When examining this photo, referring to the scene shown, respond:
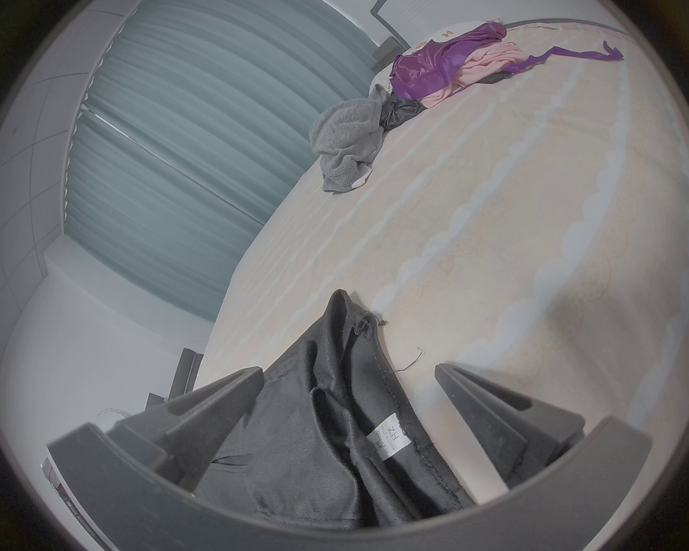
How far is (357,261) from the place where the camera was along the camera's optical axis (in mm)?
194

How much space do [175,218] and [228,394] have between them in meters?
2.027

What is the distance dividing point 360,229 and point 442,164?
116 mm

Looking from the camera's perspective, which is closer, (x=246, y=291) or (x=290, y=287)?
(x=290, y=287)

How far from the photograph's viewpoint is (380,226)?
19.2 cm

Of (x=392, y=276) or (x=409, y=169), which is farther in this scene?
(x=409, y=169)

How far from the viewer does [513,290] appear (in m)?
0.077

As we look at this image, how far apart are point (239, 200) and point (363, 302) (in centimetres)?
164.5

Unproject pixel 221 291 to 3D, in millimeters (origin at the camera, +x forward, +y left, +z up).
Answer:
(1934, 1422, -179)

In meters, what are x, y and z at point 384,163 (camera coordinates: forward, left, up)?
(0.267, -0.063, 0.176)

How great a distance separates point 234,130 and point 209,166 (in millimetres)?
346

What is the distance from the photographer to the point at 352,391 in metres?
0.110

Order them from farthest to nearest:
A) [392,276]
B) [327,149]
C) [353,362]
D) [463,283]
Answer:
[327,149] → [392,276] → [353,362] → [463,283]

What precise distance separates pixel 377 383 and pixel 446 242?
0.347 ft

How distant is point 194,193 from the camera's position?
1.237 meters

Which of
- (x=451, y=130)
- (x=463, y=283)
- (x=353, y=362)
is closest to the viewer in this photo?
(x=463, y=283)

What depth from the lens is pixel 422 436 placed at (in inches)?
2.89

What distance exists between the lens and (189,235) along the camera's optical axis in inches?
57.00

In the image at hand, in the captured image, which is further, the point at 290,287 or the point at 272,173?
the point at 272,173

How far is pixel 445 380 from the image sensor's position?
2.99 inches

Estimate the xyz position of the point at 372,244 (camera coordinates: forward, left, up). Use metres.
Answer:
(0.188, -0.028, 0.031)

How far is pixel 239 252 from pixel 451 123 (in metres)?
1.895

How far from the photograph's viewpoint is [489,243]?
0.098 meters
